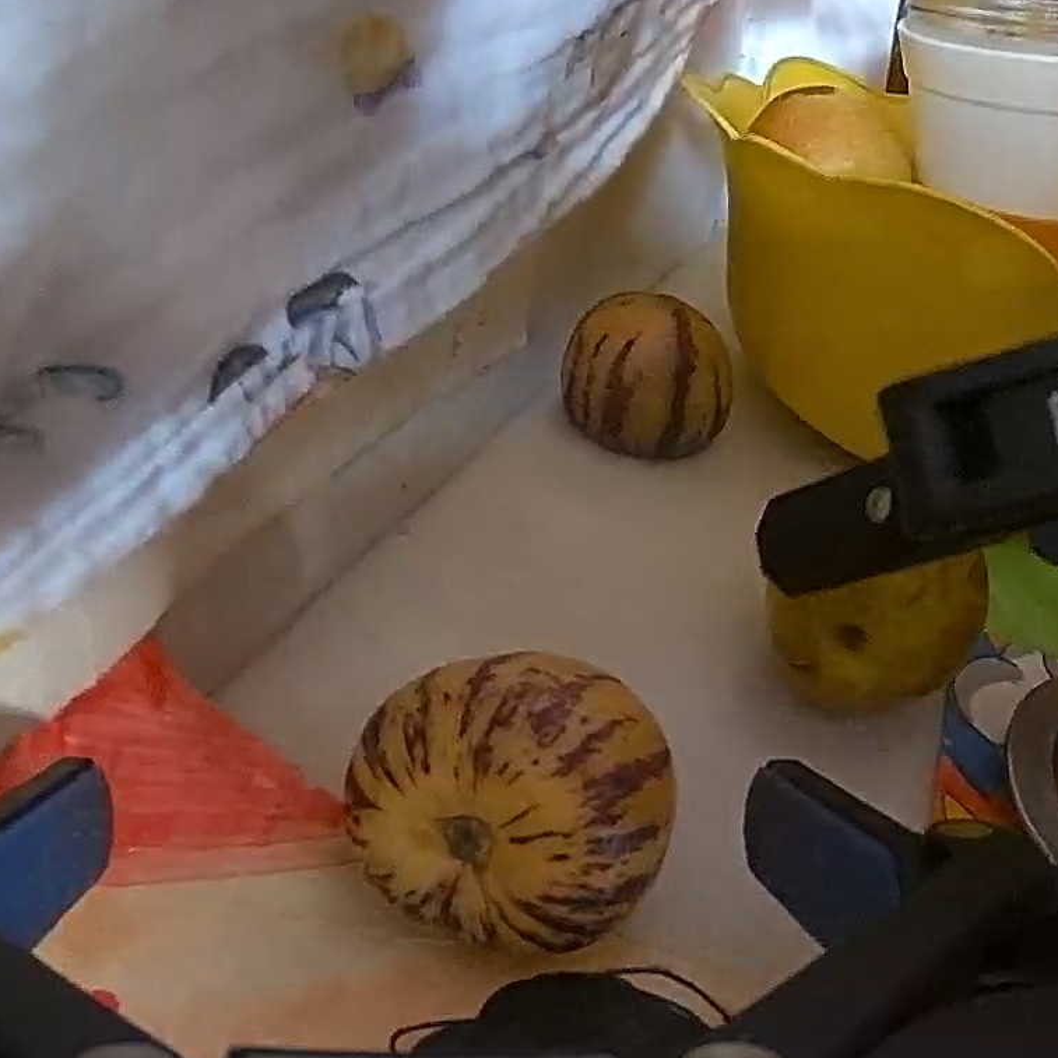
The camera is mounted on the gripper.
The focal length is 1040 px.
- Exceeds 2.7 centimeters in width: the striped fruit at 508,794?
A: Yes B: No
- A: Yes
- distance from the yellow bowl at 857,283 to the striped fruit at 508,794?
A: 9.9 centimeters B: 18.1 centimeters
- B: 18.1 centimeters
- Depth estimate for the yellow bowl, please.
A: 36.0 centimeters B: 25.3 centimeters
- B: 25.3 centimeters
